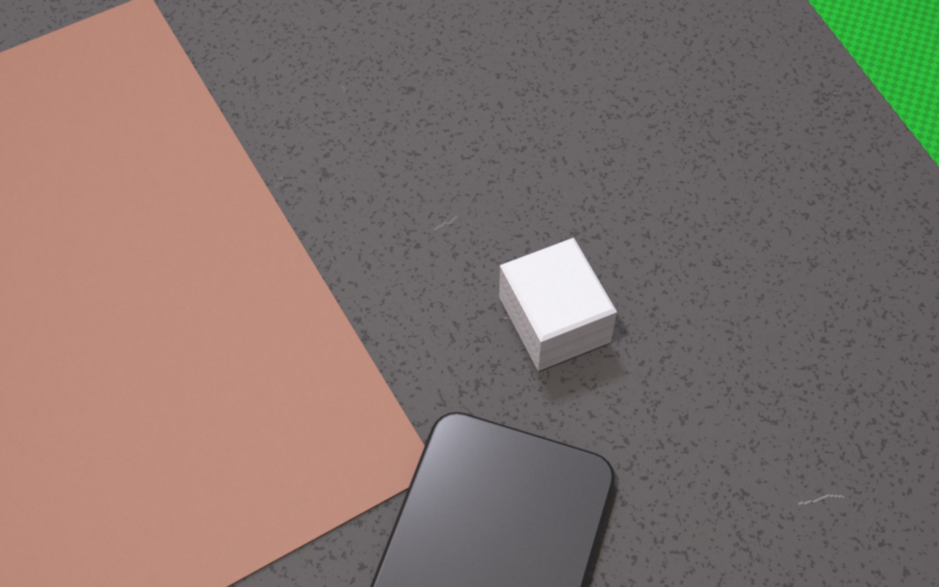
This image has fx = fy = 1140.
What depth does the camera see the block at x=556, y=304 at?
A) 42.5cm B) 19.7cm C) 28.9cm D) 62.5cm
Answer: A
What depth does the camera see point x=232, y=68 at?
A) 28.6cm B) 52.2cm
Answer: B
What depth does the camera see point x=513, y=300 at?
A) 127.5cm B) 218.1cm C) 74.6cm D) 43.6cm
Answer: D
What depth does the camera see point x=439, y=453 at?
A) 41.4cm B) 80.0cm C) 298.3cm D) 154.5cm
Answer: A
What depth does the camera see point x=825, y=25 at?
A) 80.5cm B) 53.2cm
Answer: B
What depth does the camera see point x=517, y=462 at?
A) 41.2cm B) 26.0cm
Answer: A
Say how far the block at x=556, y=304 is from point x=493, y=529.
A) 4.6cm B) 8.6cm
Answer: B
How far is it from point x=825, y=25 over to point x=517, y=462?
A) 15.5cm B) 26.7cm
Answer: B
